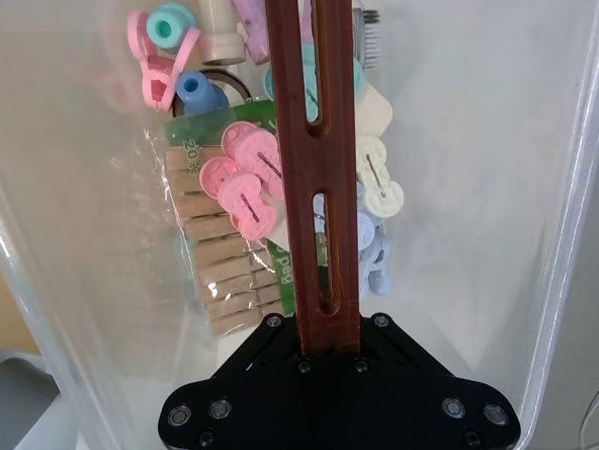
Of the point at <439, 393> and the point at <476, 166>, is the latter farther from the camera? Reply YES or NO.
YES.
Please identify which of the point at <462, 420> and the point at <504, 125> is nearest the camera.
The point at <462, 420>.
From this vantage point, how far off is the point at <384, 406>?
About 109mm.
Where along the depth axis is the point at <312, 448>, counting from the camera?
About 99mm.
